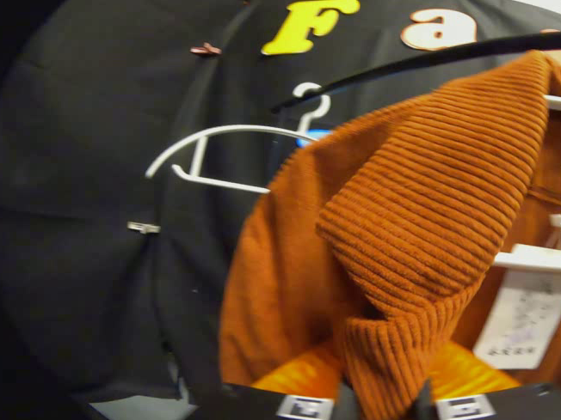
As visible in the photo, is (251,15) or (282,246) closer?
(282,246)

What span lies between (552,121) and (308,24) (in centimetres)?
99.9

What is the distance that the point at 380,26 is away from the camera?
65.9 centimetres

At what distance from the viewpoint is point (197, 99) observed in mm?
952

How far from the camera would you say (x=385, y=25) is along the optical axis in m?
0.651

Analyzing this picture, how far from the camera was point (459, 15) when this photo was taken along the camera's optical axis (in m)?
0.532

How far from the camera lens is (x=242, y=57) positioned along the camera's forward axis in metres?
0.904

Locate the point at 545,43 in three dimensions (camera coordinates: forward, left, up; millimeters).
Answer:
(87, -164, 138)

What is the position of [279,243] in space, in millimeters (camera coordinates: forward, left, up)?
(123, 1, -17)

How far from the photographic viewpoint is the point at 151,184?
962 millimetres

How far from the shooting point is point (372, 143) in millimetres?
99

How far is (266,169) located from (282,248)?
2.256 ft

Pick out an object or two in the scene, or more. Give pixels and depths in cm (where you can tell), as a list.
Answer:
- black rail [491,47]: 12.9 cm
- paper tag [527,318]
- rust-orange corduroy jacket [422,214]

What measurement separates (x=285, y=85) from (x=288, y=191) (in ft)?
2.601

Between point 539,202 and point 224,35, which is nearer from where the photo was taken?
point 539,202

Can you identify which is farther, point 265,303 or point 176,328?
point 176,328

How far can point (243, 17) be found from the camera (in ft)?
3.208

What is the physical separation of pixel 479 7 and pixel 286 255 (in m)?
1.068
